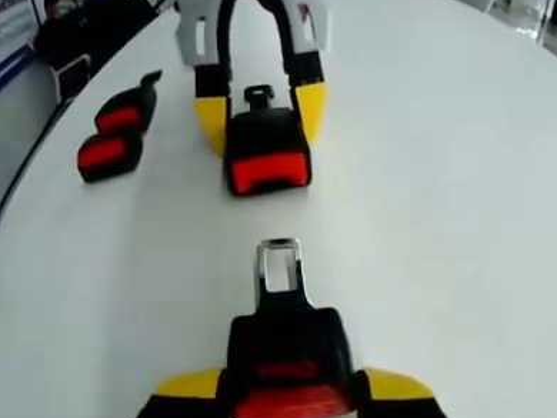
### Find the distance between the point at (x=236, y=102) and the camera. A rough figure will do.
27 cm

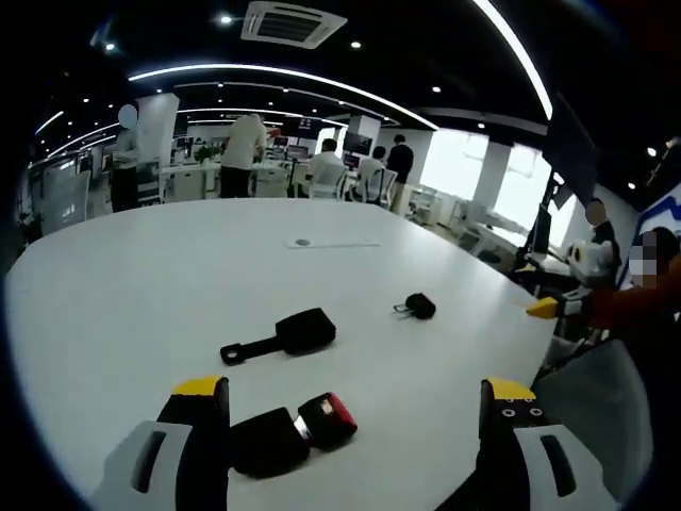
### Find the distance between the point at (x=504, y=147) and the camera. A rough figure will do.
349 cm

